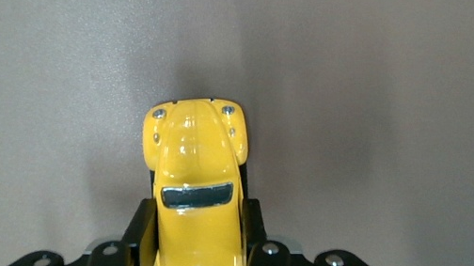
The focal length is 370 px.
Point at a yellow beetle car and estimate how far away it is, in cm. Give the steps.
Pixel: (195, 142)
Endpoints: (157, 203), (241, 198)
Span in the image = √((241 − 157)² + (203 − 198)²) = 84 px
True span ≈ 3.5 cm
Distance = focal length × true span ÷ span in the image = 370 × 3.5 ÷ 84 = 15.4 cm
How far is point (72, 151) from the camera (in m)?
0.178
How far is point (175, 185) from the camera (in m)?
0.147
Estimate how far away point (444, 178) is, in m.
0.192
